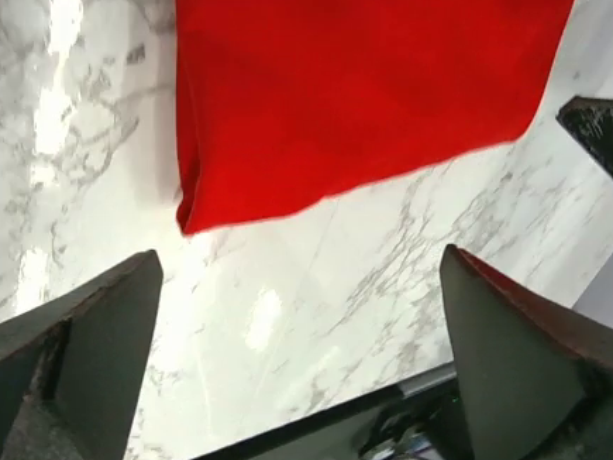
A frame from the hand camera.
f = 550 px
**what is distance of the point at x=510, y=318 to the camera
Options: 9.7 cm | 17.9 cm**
9.7 cm

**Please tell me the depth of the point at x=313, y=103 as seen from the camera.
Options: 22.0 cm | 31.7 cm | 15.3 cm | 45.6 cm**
22.0 cm

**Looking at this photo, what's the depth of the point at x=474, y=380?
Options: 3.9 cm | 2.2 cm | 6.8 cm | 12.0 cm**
12.0 cm

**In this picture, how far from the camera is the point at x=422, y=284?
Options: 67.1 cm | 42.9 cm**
42.9 cm

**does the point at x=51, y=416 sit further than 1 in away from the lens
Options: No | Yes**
Yes

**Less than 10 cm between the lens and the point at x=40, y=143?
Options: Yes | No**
No

